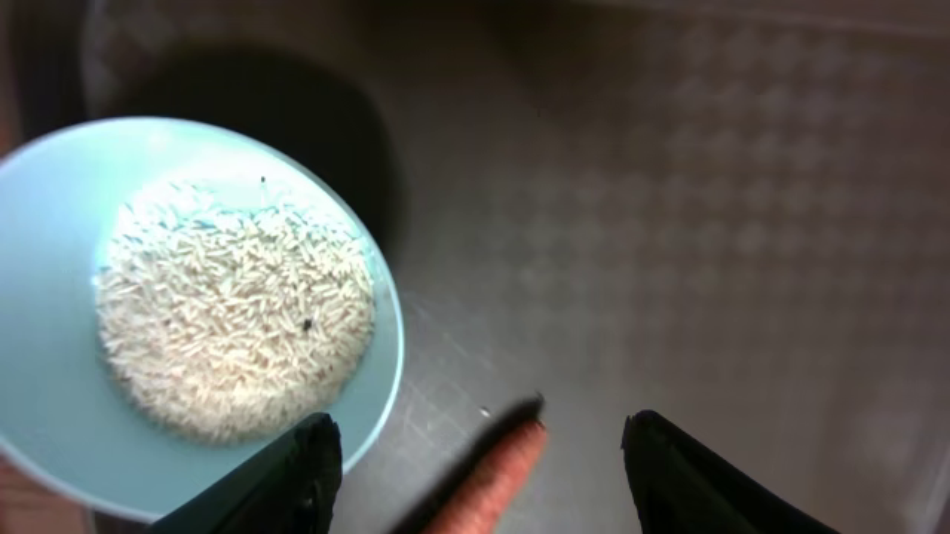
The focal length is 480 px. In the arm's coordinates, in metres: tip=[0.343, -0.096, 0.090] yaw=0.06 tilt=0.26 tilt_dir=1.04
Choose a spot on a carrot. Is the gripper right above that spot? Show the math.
Carrot: at (499, 465)
Where the gripper would land: (440, 295)
Gap right in the picture: about 0.022 m
Gap up in the picture: about -0.068 m
Picture right, in the arm's axes = (cos(yaw), sin(yaw)) = (cos(0.06), sin(0.06)) = (0.998, 0.060)
Picture up, in the arm's axes = (-sin(yaw), cos(yaw)) = (-0.060, 0.998)
Move = gap right * picture right + gap up * picture up = 0.022 * (0.998, 0.060) + (-0.068) * (-0.060, 0.998) = (0.026, -0.067) m
Goal = tip + move = (0.343, -0.096) + (0.026, -0.067) = (0.369, -0.163) m
Length of the move = sqrt(0.026^2 + (-0.067)^2) = 0.072 m
Lined up (within 0.02 m)? 0.072 >= 0.02, so no
